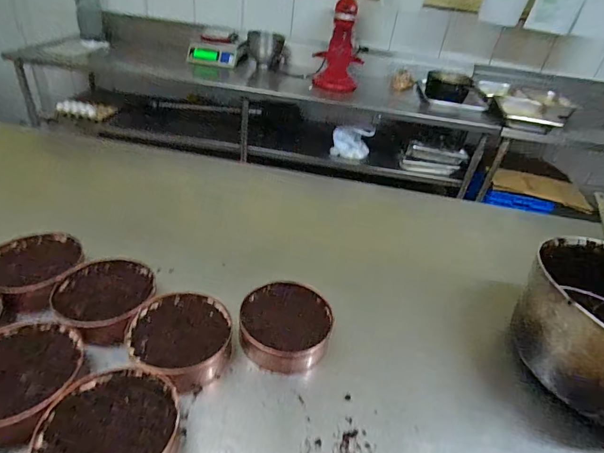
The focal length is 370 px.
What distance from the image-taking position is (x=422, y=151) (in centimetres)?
203.3

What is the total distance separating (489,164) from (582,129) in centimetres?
89.6

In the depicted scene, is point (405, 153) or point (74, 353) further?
point (405, 153)

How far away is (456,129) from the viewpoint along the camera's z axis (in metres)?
1.932

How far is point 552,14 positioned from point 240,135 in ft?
5.462

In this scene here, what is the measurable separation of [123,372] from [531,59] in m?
2.575

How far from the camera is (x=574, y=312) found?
0.513 metres

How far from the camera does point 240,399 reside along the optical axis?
530 millimetres

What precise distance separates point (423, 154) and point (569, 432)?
1.667m

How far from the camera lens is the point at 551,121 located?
1.749 meters

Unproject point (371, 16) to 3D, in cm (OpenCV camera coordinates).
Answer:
(38.8, -117.8, 206.5)

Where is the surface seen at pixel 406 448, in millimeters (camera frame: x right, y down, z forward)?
(139, 297, 499)

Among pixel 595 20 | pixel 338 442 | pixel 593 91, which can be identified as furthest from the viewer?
pixel 593 91

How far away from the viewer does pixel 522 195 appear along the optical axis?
1986mm

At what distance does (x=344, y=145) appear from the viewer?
6.843 feet

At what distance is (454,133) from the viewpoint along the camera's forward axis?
194.2 centimetres

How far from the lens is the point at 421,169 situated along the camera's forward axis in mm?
2077

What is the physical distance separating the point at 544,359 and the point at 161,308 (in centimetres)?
60.4

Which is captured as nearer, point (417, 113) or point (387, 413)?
point (387, 413)

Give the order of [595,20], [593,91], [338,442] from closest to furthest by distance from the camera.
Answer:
1. [338,442]
2. [595,20]
3. [593,91]

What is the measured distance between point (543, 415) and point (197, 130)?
89.99 inches

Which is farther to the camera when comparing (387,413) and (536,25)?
(536,25)

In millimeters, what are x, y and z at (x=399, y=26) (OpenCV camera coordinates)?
(572, -1173, 2166)
